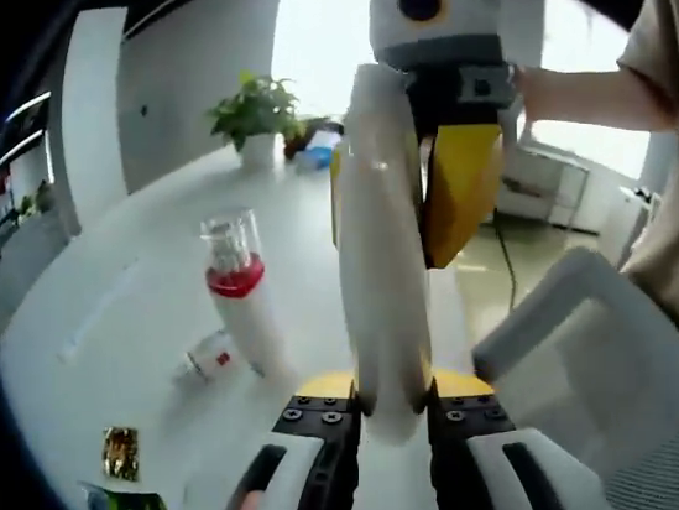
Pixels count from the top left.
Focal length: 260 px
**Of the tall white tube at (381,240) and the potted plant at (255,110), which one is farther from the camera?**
potted plant

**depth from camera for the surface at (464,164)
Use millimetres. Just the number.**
77

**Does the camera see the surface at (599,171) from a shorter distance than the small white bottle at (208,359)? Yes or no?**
No

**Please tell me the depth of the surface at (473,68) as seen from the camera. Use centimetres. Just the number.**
10.2

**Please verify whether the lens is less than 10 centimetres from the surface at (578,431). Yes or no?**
No

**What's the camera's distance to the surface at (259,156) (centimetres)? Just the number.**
84.9

